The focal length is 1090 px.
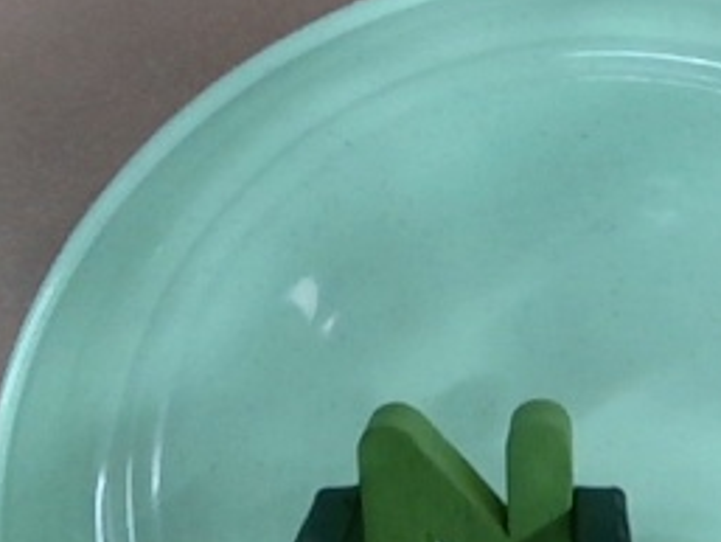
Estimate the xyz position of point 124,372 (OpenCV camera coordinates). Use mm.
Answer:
(-38, 16, 192)

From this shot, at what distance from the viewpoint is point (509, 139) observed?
0.582 feet

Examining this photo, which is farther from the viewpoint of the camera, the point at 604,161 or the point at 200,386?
the point at 200,386

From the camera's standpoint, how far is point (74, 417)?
7.41 inches

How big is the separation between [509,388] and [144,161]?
74 millimetres

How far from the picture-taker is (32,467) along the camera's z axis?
0.607 ft

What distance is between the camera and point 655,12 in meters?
0.156

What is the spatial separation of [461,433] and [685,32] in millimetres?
81

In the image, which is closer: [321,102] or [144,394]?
[321,102]

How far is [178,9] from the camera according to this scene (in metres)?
0.182

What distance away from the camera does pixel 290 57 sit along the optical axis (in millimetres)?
154

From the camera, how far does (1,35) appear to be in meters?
0.188

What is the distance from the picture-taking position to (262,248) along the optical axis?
0.188 metres

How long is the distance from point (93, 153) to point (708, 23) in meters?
0.105

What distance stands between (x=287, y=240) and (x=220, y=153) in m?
0.022

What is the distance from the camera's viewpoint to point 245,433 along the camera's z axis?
20.0cm

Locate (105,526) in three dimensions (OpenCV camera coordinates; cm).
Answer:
(-4.2, 4.3, 19.9)

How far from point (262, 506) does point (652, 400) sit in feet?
0.237

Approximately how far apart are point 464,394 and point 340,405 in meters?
0.022

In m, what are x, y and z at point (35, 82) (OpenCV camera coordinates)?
(-0.054, -0.032, 0.190)
